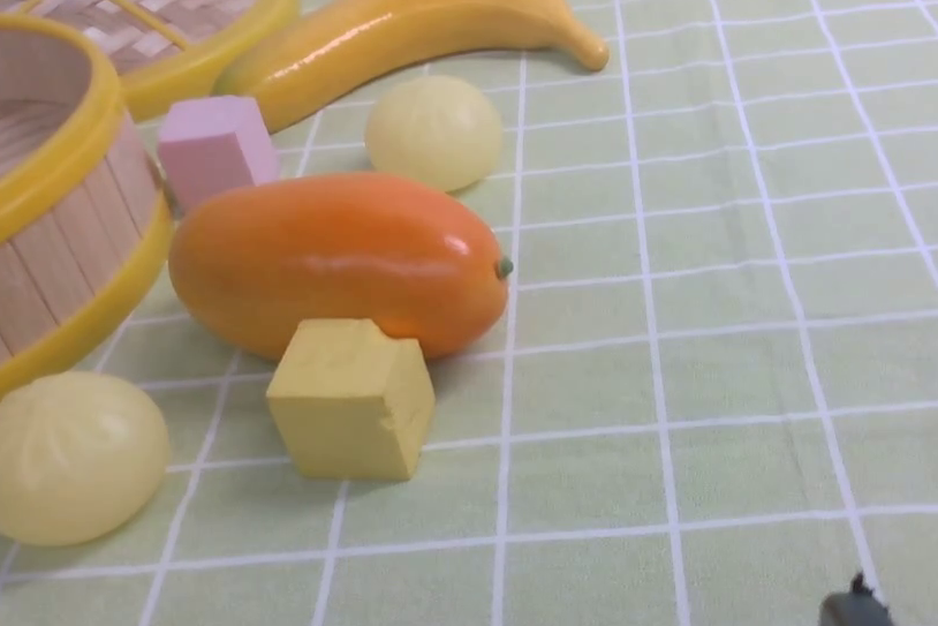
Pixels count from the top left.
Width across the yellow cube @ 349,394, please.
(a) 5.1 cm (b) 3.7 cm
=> a
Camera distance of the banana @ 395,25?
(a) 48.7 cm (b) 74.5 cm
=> a
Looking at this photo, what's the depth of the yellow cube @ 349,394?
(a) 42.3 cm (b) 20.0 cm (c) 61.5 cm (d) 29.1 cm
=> d
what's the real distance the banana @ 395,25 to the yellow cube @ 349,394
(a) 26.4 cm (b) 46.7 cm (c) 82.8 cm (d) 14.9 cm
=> a
